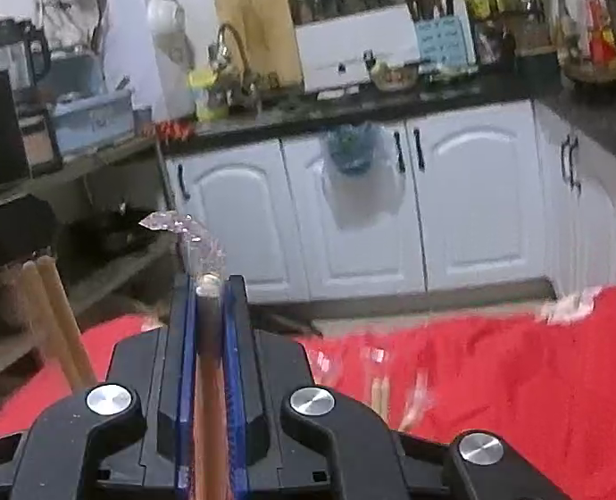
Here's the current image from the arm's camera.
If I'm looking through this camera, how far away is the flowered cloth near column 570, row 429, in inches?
Looks like 17.3 in.
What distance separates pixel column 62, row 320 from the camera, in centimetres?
Its depth is about 16.9 cm.
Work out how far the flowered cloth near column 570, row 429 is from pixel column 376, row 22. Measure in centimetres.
About 193.4 cm apart.
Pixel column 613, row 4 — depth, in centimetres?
Estimated at 110.0 cm.
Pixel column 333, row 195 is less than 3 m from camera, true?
yes
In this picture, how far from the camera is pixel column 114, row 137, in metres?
Roughly 1.670 m from the viewpoint.
